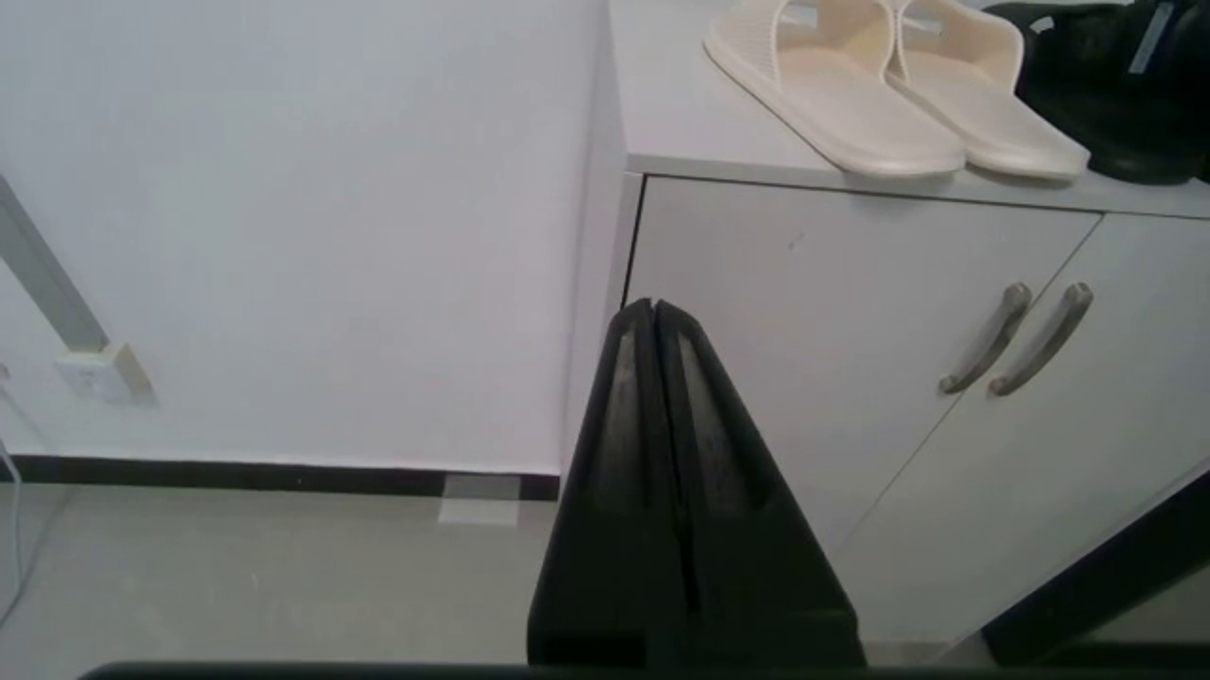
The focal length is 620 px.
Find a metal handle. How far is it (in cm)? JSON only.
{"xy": [1078, 295], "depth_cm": 36.7}
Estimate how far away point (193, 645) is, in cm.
81.9
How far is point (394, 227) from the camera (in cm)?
66.1
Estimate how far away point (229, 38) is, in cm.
53.1
